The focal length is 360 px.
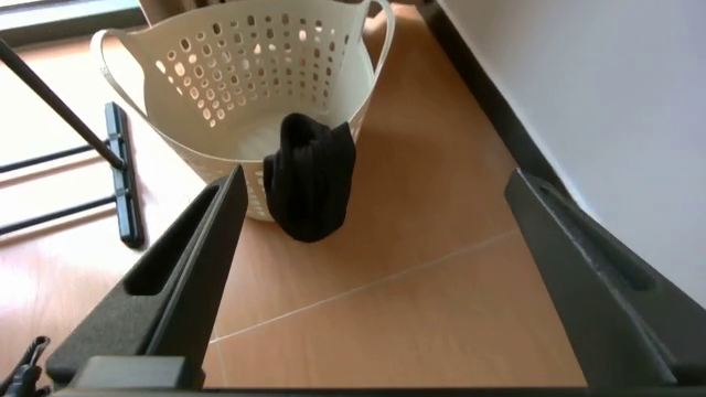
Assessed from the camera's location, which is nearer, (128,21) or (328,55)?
(328,55)

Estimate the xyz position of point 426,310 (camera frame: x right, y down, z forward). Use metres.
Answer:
(0.150, 0.227, 0.723)

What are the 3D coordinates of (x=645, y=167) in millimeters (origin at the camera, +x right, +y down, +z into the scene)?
(534, -57, 641)

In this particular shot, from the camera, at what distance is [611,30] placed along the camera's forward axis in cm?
63.0

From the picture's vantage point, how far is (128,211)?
0.775 m

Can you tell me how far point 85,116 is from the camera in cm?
92.0

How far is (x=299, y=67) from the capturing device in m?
0.806

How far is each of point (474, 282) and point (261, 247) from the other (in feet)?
1.518

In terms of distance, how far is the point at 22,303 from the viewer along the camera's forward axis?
0.711 meters

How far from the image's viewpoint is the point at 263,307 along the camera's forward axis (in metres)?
0.720

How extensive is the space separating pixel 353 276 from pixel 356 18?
509mm

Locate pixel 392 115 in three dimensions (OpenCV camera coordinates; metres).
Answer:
(0.107, -0.223, 0.956)

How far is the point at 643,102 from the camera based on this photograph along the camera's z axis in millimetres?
614

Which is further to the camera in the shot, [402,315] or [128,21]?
[128,21]

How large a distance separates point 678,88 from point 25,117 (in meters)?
1.420

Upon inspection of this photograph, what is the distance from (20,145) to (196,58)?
574 mm

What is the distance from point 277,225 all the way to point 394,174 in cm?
30.4

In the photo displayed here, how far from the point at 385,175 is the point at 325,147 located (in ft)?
1.235

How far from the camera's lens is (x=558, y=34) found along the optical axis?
2.394ft

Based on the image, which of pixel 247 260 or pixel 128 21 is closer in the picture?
pixel 247 260

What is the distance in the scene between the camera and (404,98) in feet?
3.231
